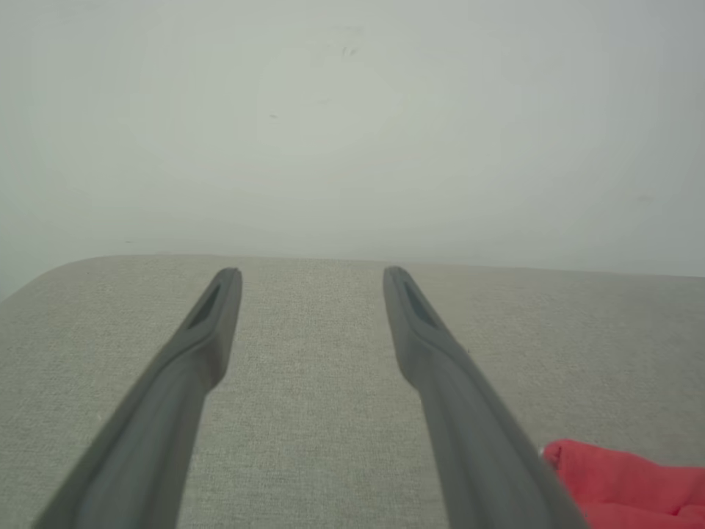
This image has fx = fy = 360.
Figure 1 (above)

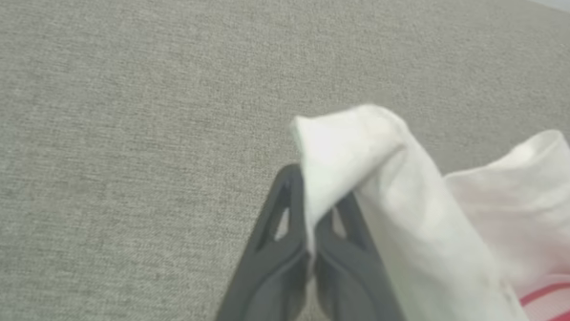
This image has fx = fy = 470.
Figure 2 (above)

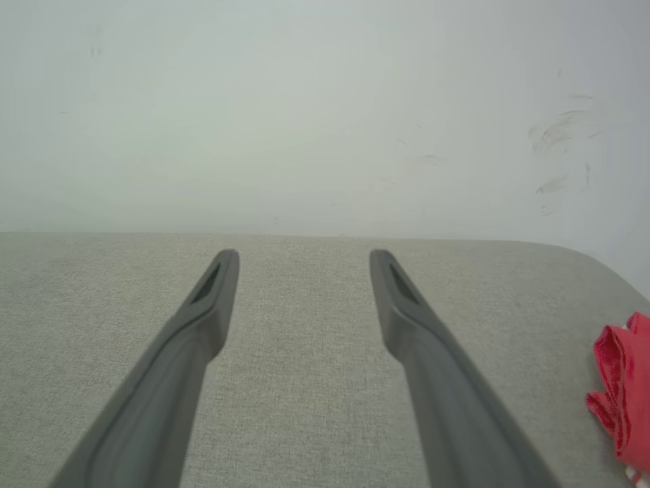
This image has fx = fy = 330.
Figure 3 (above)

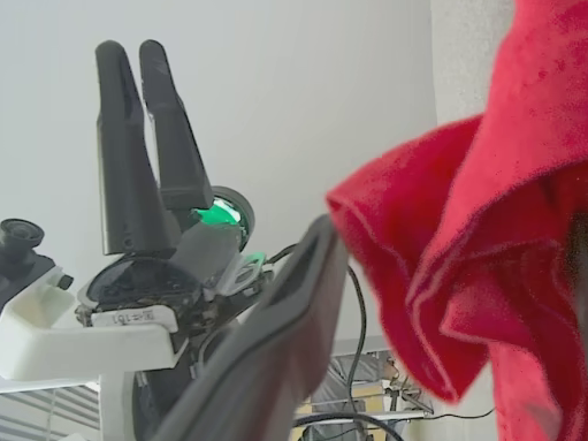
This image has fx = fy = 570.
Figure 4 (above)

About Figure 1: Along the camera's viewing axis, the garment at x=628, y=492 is eight inches out.
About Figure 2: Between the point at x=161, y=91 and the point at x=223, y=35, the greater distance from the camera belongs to the point at x=223, y=35.
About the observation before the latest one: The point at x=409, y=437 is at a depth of nine inches.
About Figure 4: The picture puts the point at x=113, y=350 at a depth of ten inches.
